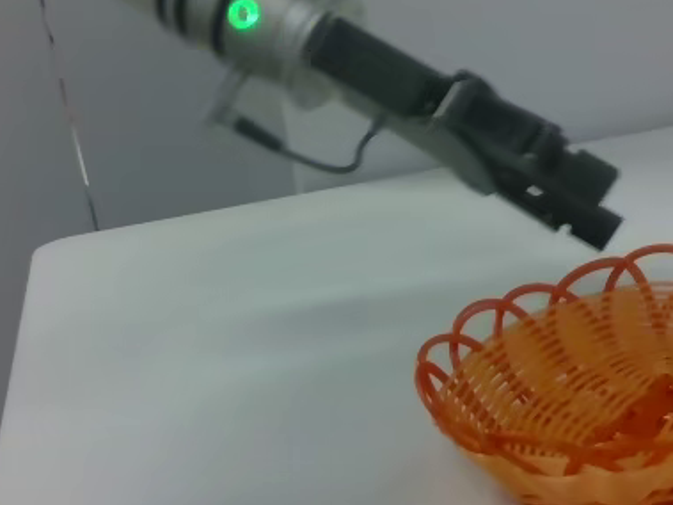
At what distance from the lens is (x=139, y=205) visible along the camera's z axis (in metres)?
1.15

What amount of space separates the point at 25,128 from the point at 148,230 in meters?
0.40

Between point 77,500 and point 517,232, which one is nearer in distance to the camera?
point 77,500

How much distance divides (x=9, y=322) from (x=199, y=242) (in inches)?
20.50

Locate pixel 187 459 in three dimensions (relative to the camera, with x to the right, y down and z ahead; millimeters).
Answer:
(-61, 84, 436)

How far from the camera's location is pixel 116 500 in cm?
41.3

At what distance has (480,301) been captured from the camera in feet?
1.72

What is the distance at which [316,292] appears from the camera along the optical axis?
0.60 m

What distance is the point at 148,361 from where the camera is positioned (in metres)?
0.54

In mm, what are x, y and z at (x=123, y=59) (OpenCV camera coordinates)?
(-214, -193, 1108)

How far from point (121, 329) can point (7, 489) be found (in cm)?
16.6

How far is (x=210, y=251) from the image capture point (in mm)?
710

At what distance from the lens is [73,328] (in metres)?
0.61

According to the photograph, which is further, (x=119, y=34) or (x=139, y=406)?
(x=119, y=34)

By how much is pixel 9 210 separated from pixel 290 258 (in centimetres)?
57.0

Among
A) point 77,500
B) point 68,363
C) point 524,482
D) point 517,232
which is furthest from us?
point 517,232

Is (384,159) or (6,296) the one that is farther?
(6,296)

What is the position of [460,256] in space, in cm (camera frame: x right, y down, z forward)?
(7.3, 0.3, 62.9)

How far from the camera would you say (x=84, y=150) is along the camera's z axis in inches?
44.59

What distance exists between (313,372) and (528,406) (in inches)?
4.93

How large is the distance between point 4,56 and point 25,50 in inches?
0.84

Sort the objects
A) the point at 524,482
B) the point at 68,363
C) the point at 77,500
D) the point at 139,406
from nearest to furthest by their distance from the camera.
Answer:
the point at 524,482 → the point at 77,500 → the point at 139,406 → the point at 68,363

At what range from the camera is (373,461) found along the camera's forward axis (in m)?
0.41
